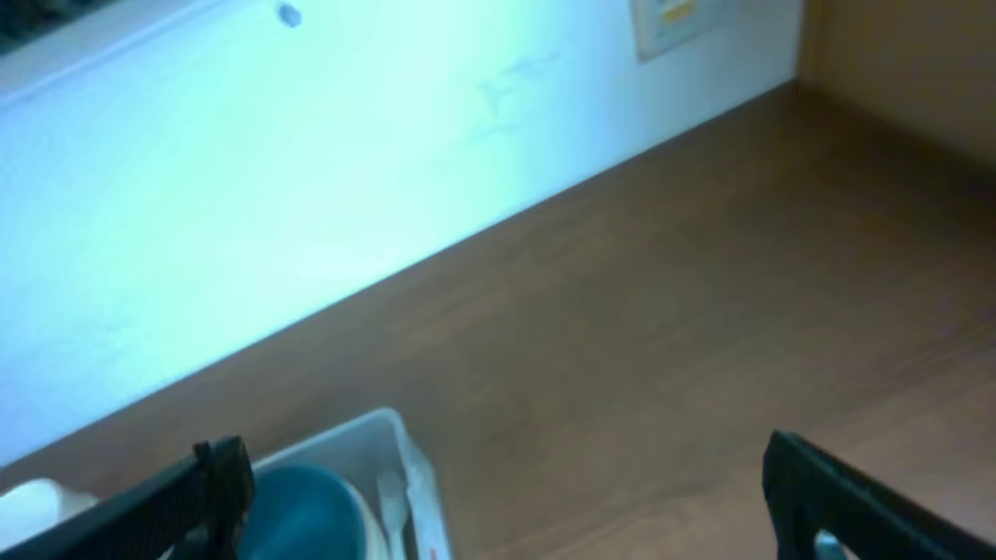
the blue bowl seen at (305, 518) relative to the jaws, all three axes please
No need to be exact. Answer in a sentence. The move that takes the tool tip to the blue bowl, in its own frame, is 0.17 m to the left, 0.31 m down and 0.24 m forward.
